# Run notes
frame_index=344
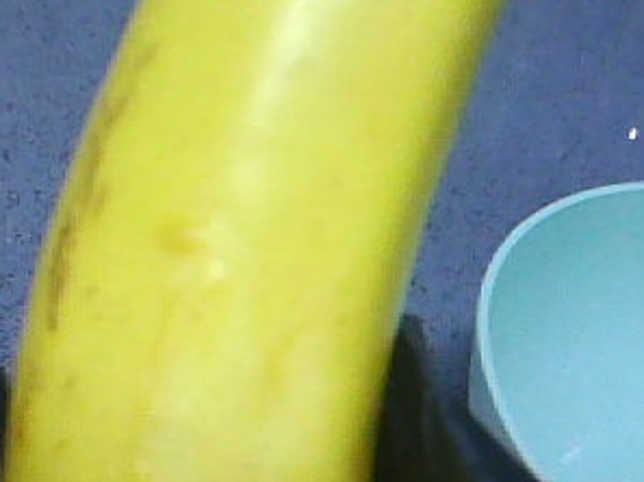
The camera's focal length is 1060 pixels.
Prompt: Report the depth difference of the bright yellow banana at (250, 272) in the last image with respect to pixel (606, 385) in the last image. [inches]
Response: about -12.6 in

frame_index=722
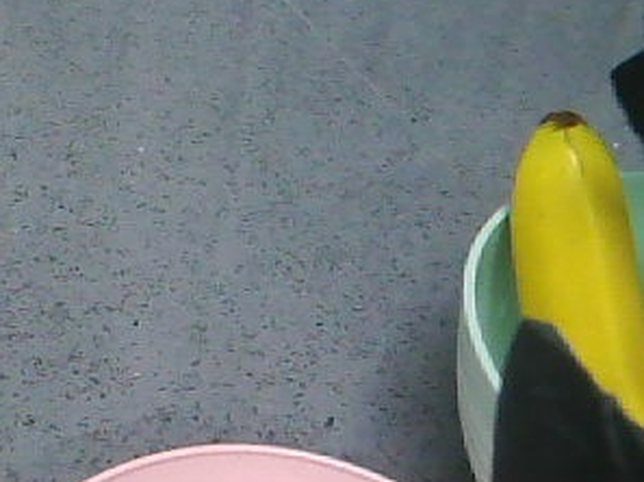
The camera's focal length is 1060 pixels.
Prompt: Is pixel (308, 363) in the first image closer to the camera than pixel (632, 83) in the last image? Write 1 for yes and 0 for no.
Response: 1

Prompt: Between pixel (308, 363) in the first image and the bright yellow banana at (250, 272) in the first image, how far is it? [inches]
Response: about 0.4 in

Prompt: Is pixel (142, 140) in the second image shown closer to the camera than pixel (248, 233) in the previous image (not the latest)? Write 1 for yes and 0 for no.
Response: 0

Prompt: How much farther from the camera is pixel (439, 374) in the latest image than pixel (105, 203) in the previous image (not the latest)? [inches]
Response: 13.9 in

